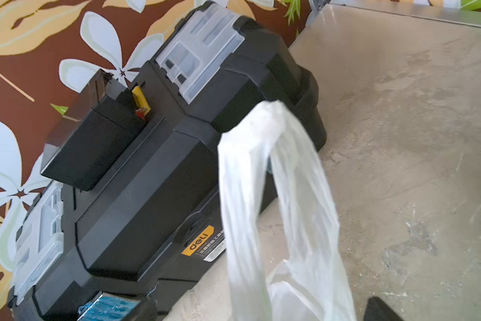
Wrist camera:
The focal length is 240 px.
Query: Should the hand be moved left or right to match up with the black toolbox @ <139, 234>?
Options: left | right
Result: left
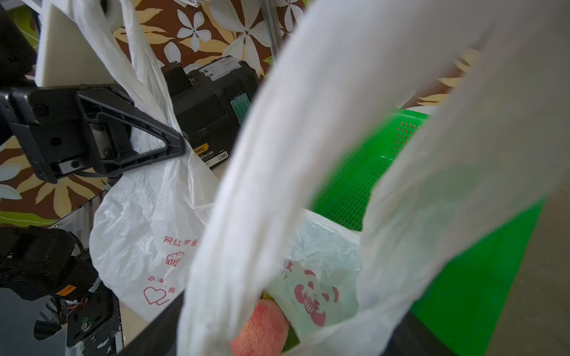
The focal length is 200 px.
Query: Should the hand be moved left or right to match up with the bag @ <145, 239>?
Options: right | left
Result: left
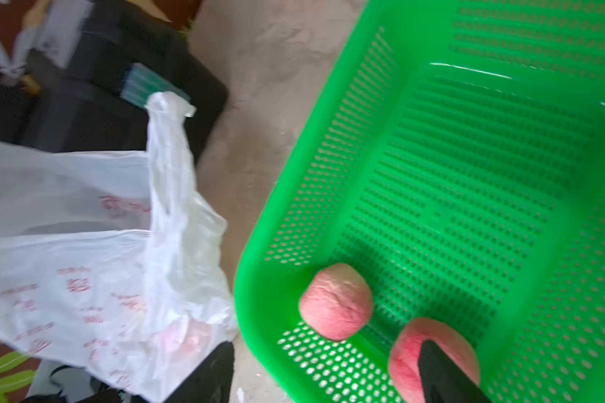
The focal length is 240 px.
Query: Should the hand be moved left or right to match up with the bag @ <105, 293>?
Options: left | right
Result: left
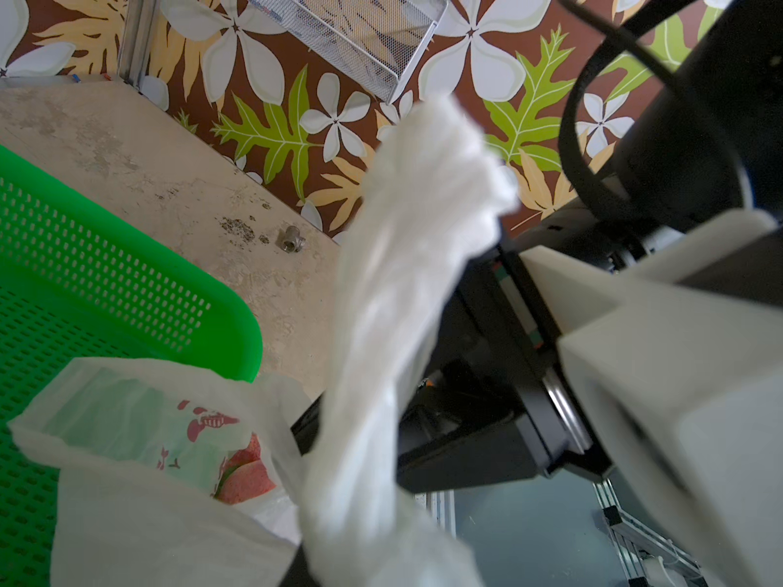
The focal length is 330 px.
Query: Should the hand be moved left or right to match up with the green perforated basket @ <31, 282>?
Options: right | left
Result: left
